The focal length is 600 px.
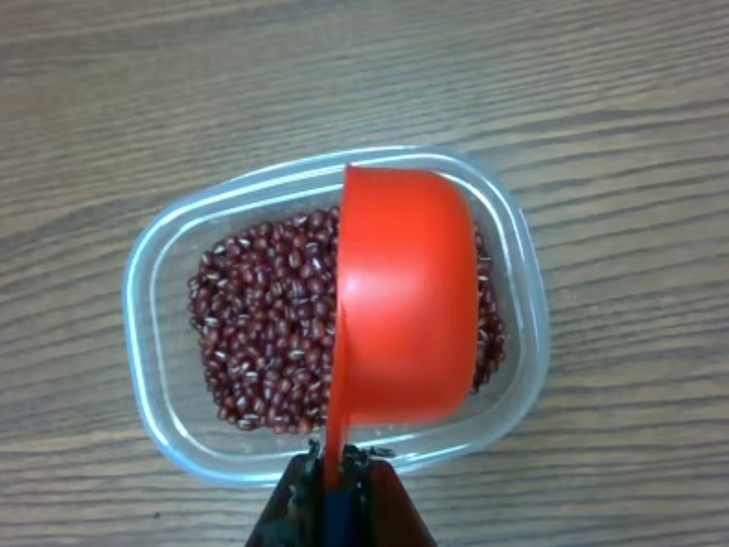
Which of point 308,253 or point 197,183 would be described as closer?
point 308,253

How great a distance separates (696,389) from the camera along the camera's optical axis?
0.275 m

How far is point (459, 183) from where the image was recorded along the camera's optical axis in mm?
229

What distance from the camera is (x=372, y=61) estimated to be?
0.304 metres

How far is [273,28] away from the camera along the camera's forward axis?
0.312 meters

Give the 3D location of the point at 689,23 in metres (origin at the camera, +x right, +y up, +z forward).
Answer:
(0.156, 0.120, 0.286)

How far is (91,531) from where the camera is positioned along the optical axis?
307 mm

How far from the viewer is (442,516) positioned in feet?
0.936

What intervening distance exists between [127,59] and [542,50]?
0.217m

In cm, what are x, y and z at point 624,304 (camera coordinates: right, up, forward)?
(12.2, -1.5, 28.1)

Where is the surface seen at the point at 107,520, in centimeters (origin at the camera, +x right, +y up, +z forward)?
(-13.2, -12.7, 30.6)

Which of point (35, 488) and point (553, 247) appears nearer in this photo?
point (553, 247)

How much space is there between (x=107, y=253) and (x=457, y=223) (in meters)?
0.263

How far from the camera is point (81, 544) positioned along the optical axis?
30.7 cm

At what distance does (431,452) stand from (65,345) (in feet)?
0.685

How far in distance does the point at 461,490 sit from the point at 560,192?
0.150 m

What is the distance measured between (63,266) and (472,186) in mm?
223

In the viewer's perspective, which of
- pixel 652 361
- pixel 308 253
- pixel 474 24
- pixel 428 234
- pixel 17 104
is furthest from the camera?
pixel 17 104

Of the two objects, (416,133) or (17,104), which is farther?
(17,104)

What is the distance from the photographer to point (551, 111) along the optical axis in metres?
0.291

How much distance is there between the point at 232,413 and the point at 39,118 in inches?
7.91

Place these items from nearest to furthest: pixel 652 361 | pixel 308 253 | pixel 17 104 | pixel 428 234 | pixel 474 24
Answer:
pixel 428 234
pixel 308 253
pixel 652 361
pixel 474 24
pixel 17 104

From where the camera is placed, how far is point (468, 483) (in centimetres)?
28.5
